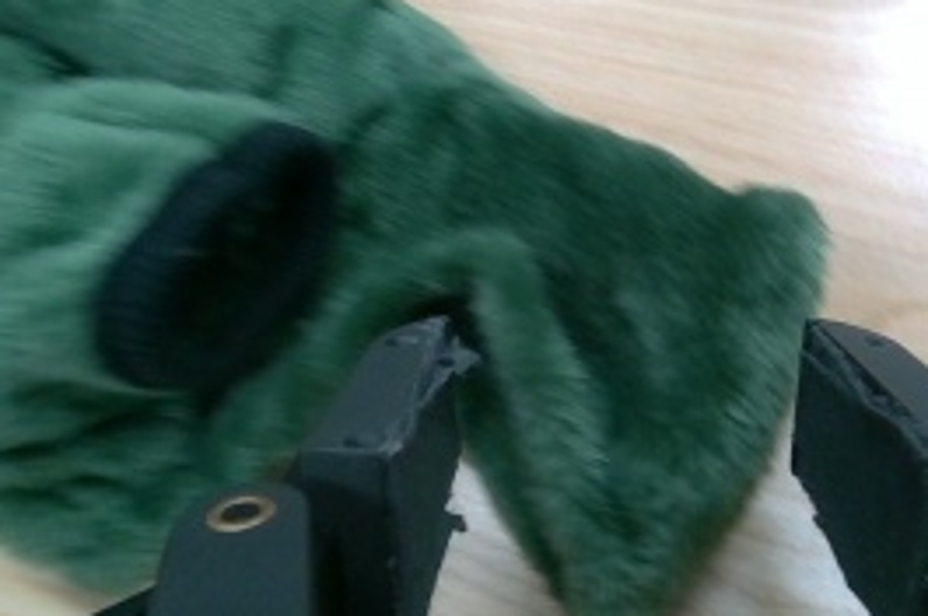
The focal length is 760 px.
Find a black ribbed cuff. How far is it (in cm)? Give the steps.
Location: (222, 257)
Endpoints: (130, 384), (323, 148)
Apparent size = sqrt((323 - 130)^2 + (384 - 148)^2) = 305 px
Real size: about 5.6 cm
Distance = focal length * real size / apparent size = 760 * 5.6 / 305 = 14.0 cm
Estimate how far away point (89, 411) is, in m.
0.127
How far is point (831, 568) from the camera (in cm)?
12.9
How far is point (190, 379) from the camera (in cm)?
13.2
